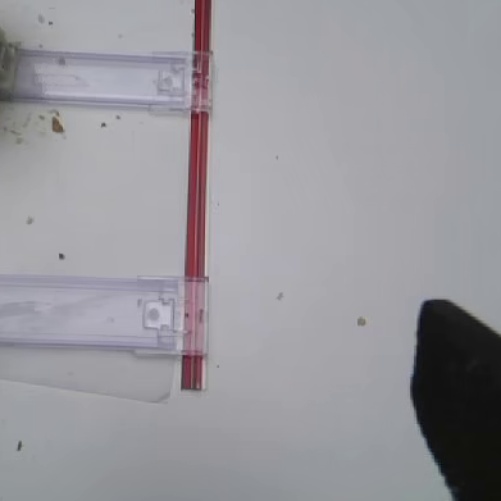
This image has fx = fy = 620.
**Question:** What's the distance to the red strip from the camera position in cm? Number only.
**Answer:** 36.0

